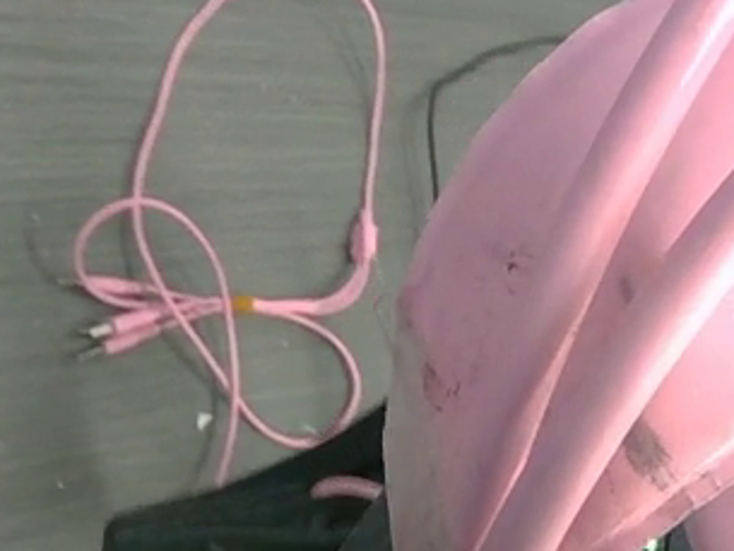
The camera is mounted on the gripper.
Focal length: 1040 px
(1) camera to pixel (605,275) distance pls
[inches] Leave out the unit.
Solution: 3.7
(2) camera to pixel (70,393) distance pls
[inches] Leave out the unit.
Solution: 20.5
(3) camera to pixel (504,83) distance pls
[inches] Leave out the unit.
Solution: 29.9
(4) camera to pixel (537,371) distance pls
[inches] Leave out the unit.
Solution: 3.7
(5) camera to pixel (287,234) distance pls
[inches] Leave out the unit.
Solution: 24.3
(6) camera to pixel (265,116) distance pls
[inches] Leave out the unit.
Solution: 24.7
